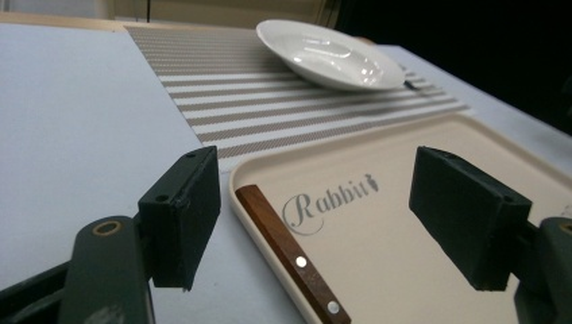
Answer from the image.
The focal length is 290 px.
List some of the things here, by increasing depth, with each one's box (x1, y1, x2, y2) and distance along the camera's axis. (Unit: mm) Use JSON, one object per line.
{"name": "brown wooden knife handle", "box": [236, 185, 351, 323], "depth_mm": 161}
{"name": "beige tray", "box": [229, 115, 572, 324], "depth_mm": 222}
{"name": "striped placemat", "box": [128, 27, 468, 171], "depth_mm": 306}
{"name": "white plate", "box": [256, 20, 405, 90], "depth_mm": 461}

